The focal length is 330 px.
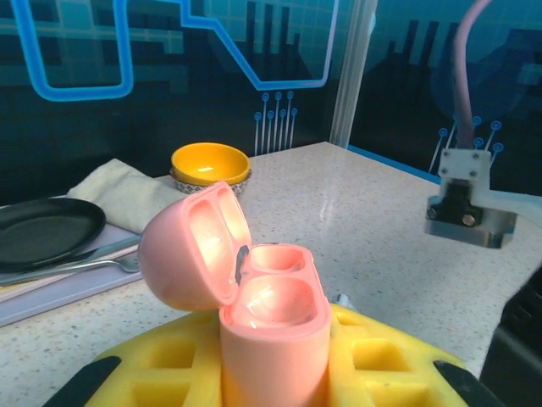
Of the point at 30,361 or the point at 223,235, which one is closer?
the point at 223,235

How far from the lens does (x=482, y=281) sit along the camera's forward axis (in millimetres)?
409

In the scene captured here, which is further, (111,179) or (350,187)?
(350,187)

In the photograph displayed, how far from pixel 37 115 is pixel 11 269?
224 mm

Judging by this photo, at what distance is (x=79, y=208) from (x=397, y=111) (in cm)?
69.1

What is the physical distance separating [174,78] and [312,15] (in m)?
0.346

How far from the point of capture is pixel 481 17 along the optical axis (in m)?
0.614

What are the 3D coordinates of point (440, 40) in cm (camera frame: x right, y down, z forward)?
(35.0, -33.5, 67.3)

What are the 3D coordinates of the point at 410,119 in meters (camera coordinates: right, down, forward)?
(0.323, -0.194, 0.761)

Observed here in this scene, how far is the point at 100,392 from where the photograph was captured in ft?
0.175

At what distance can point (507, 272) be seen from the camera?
43.0 centimetres

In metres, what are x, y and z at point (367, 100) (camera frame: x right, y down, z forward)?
(0.243, -0.259, 0.831)

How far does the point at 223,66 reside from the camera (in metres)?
0.604

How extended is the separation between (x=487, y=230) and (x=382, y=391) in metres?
0.148

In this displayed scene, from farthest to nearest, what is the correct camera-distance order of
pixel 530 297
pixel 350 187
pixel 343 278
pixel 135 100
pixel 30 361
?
pixel 350 187 → pixel 135 100 → pixel 343 278 → pixel 30 361 → pixel 530 297

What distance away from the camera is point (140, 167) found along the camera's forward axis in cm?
57.1

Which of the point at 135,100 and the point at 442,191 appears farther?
the point at 135,100

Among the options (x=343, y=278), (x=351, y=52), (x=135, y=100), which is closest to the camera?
(x=343, y=278)

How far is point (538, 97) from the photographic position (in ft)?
1.907

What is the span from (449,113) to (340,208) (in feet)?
1.190

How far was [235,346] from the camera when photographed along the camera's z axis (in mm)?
56

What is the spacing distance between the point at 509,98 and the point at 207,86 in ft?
1.853

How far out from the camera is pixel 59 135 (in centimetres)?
47.0
